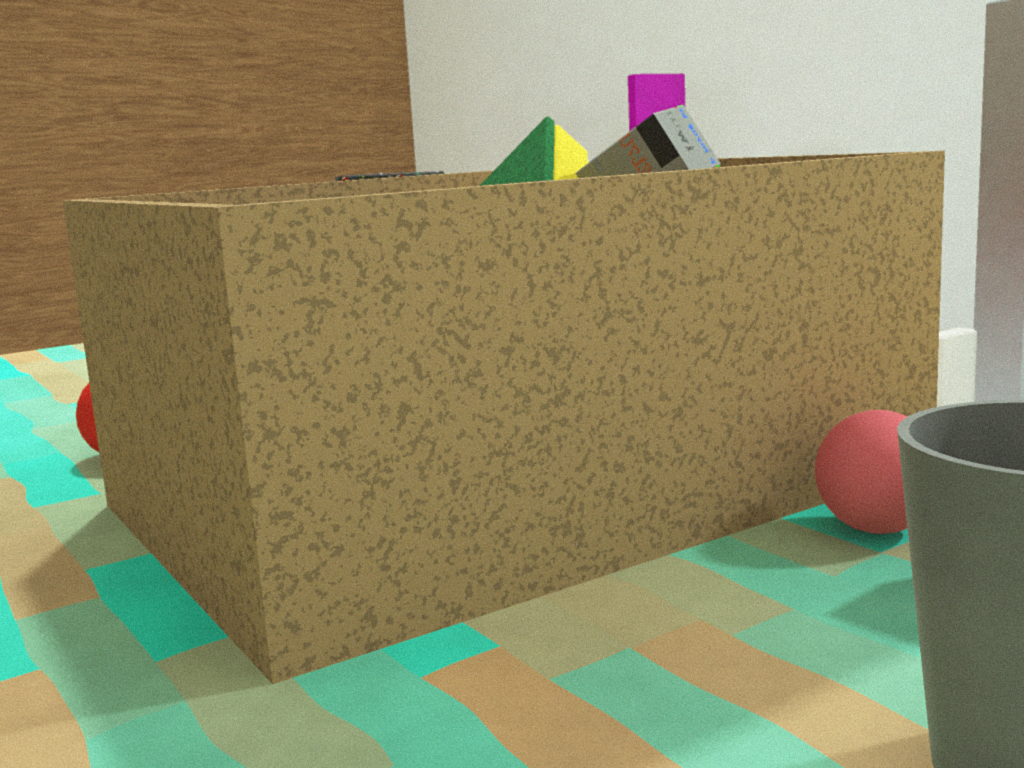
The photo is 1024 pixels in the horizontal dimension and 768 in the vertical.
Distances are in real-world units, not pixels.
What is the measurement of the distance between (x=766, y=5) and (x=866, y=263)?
348.7cm

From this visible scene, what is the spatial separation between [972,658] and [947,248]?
11.554ft

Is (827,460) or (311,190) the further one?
(311,190)

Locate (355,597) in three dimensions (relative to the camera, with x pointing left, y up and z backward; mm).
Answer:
(58, -80, -394)

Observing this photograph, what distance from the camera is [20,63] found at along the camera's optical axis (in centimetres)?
331.9

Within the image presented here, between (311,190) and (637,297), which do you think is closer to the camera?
(637,297)

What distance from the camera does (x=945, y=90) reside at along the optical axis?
3404mm

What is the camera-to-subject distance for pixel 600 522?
45.4 centimetres

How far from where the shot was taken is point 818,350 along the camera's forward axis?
1.684ft

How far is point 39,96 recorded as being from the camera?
3.377m

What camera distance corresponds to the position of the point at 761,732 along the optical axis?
333mm

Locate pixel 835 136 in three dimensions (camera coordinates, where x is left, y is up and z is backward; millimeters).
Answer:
(-1115, 853, -3645)

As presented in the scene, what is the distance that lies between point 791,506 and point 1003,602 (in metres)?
0.254

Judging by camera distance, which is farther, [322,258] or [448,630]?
[448,630]

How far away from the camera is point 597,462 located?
1.471ft

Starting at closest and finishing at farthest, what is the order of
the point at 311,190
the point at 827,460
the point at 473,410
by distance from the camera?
the point at 473,410 → the point at 827,460 → the point at 311,190

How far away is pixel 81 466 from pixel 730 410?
0.425 metres

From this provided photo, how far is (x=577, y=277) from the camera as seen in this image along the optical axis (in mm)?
428

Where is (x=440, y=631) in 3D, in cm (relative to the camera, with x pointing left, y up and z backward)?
(2.8, -9.7, -41.6)

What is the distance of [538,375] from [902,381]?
0.761 feet

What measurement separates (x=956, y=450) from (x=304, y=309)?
0.216 metres

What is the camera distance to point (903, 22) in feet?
11.279

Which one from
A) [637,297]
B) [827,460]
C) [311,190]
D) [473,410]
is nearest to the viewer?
[473,410]
